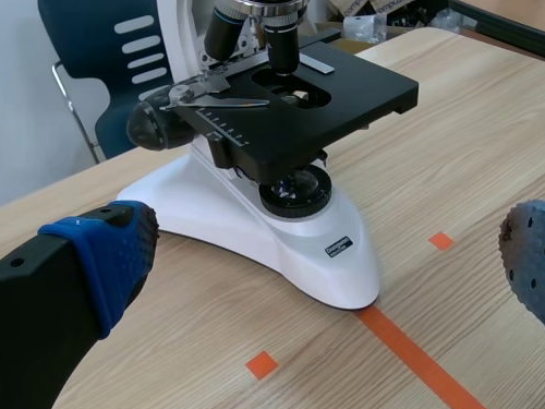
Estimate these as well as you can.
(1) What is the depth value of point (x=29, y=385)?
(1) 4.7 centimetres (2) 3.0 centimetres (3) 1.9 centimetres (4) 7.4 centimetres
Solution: 4
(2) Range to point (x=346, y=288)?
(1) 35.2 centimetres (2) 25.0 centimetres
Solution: 1
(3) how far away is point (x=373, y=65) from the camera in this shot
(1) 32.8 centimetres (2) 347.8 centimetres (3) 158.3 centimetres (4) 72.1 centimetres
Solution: 1
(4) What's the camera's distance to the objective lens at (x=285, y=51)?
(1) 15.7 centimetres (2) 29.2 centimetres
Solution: 2
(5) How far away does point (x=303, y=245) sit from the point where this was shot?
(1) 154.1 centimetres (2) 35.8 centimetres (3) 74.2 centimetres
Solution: 2
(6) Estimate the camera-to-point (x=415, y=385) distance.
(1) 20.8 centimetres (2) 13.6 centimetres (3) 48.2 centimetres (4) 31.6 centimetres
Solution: 4
